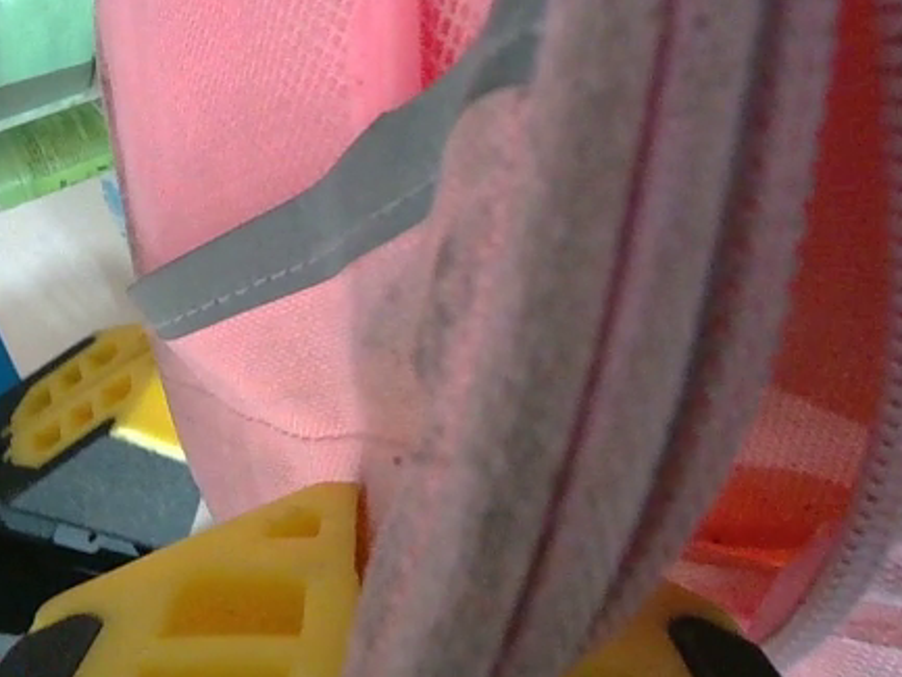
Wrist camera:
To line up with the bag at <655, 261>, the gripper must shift right.
